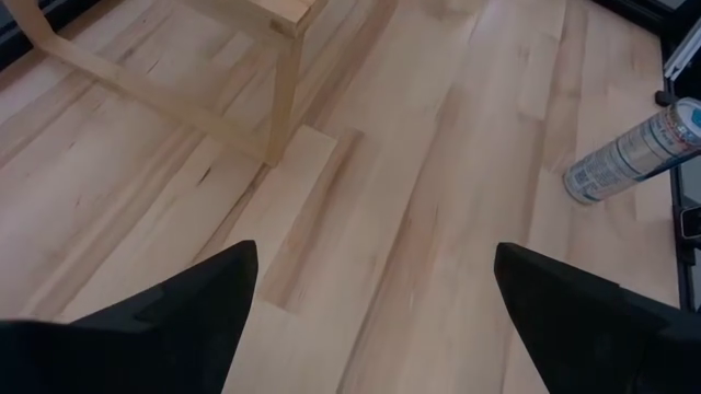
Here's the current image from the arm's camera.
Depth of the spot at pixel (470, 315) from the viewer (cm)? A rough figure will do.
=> It's roughly 33 cm from the lens.
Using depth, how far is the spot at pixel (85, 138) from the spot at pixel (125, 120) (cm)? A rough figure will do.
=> The distance is about 3 cm.
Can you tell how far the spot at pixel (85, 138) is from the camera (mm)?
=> 306 mm, roughly.
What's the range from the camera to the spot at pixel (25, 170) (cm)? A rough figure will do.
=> The depth is 28 cm.
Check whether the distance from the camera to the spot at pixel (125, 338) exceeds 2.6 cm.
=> yes
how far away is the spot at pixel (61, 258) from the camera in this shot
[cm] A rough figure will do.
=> Estimated at 26 cm.
